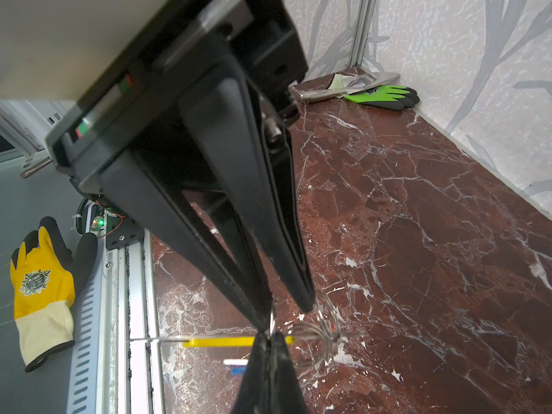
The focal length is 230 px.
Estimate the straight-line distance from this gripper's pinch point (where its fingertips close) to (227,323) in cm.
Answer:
30.7

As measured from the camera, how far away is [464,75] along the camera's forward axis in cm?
53.9

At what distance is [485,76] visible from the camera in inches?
19.89

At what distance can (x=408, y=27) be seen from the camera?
0.624 metres

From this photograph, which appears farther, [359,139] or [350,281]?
[359,139]

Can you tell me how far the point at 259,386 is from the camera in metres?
0.065

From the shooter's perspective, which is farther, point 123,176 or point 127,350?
point 127,350

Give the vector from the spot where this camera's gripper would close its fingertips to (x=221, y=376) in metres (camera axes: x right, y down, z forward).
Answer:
(-0.073, 0.175, 0.233)

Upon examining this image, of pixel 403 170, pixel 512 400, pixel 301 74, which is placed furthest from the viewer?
pixel 403 170

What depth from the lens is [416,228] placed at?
445 mm

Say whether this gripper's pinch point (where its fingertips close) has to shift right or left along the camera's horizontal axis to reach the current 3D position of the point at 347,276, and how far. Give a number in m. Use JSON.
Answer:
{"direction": "right", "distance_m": 0.126}

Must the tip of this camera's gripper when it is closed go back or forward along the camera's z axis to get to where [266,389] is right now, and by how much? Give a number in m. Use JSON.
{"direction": "back", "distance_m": 0.026}

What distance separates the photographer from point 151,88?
0.072m

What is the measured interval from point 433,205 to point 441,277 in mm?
141

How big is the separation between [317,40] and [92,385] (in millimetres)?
923

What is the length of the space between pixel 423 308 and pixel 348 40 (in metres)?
0.769

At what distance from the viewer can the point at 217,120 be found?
0.070m

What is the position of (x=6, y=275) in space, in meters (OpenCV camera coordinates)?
(-0.514, 0.122, 0.420)

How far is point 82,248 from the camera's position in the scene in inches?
16.27

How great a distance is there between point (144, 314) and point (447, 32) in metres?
0.825

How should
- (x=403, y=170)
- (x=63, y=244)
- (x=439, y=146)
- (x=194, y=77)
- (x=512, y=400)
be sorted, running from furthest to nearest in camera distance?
(x=439, y=146) > (x=403, y=170) > (x=63, y=244) > (x=512, y=400) > (x=194, y=77)

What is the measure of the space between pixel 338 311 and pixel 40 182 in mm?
732

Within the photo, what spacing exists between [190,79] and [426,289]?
44.3 centimetres

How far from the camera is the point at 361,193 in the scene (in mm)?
495

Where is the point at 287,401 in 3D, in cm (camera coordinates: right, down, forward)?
(0.3, 4.8, 6.1)

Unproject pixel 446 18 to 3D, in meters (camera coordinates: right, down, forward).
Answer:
(0.378, -0.392, 0.539)
